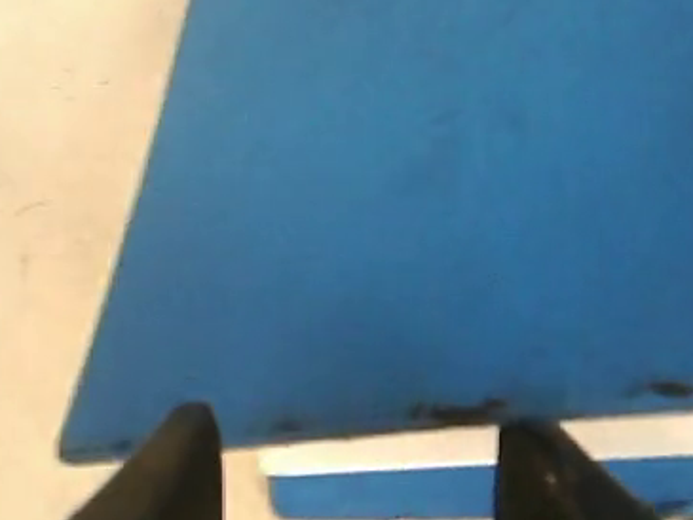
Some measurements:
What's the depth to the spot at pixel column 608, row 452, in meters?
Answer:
0.145
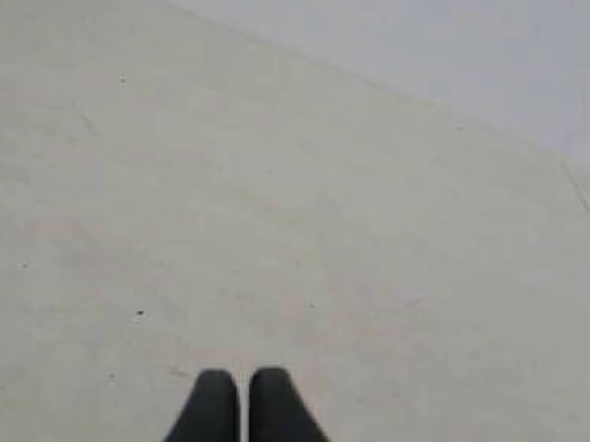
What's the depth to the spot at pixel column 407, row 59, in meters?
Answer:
0.687
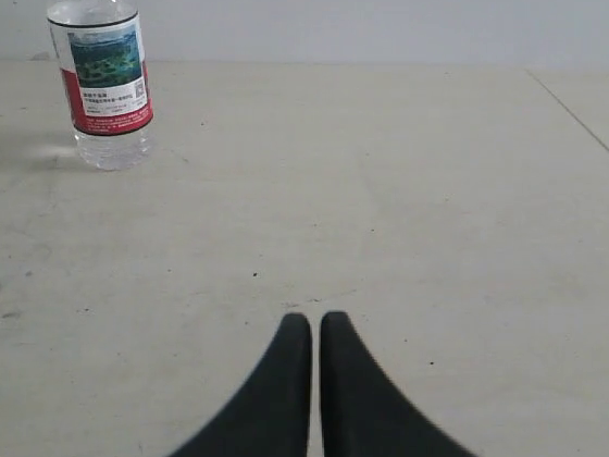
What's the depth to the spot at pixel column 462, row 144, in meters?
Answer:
0.526
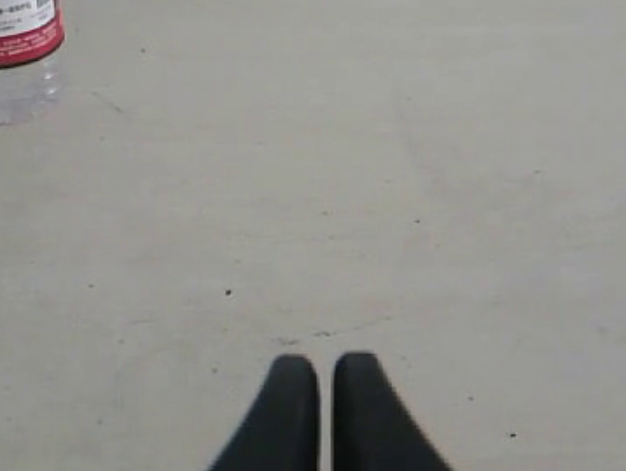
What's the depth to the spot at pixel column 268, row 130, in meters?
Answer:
0.472
